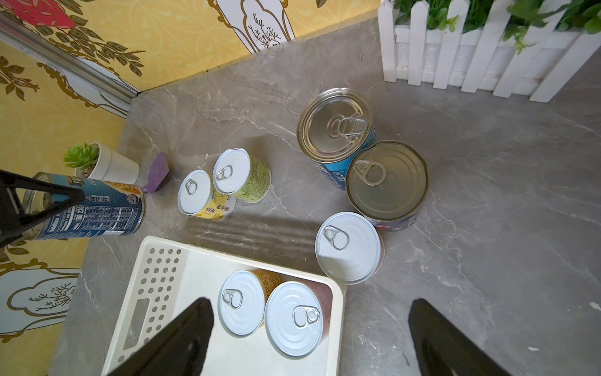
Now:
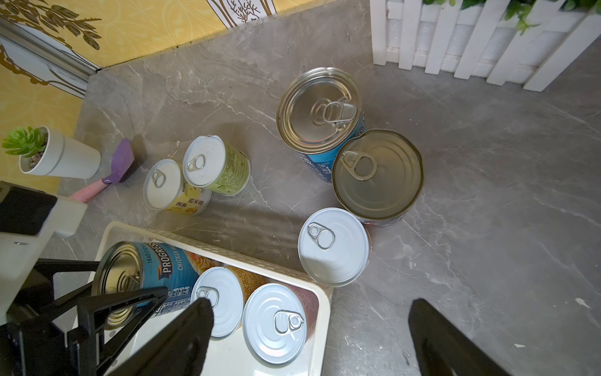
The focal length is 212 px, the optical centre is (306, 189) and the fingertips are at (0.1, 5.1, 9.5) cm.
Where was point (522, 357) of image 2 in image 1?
[537, 361]
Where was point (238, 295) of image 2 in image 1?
[259, 295]
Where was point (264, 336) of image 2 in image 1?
[284, 330]
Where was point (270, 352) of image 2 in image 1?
[289, 345]
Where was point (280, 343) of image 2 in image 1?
[299, 336]
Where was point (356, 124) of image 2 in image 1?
[367, 136]
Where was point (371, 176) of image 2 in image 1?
[381, 182]
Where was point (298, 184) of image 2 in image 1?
[315, 192]
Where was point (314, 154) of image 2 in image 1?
[330, 163]
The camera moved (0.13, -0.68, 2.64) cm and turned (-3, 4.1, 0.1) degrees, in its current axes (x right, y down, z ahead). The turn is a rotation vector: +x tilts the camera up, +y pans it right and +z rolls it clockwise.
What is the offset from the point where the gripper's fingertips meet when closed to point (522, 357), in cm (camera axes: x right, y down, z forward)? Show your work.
Match in image 1: (537, 361)
Lens distortion: small
Without the rotation = (537, 361) rotated by (3, -4.1, -0.1) degrees = (499, 332)
Shift in y = 332 - 357 = -25 px
Pixels from centre = 332 - 189 = 143 px
Depth = (focal length × move down - pixels from centre × move ahead) / shift = (212 × (-0.68) - 143 × 2.64) / (-25) = (-144.16 - 377.52) / (-25) = -521.68 / (-25) = 20.9 cm
Right of the camera ≈ 21.4 cm
Down from the camera ≈ 15.6 cm
Offset = (right, down, depth) - fingertips = (21.4, 15.6, 20.9) - (0.1, 5.1, 9.5) = (21.3, 10.5, 11.4) cm
Would closing now pinch that exact spot? no
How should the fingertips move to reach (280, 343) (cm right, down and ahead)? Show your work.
Match in image 1: (299, 336)
Lens distortion: small
Without the rotation = (299, 336) rotated by (3, -4.1, -0.1) degrees = (284, 321)
Shift in y = 321 - 343 = -22 px
Pixels from centre = 321 - 189 = 132 px
Depth = (focal length × move down - pixels from centre × move ahead) / shift = (212 × (-0.68) - 132 × 2.64) / (-22) = (-144.16 - 348.48) / (-22) = -492.64 / (-22) = 22.4 cm
Right of the camera ≈ -2.8 cm
Down from the camera ≈ 15.2 cm
Offset = (right, down, depth) - fingertips = (-2.8, 15.2, 22.4) - (0.1, 5.1, 9.5) = (-2.9, 10.1, 12.9) cm
Would closing now pinch that exact spot? no
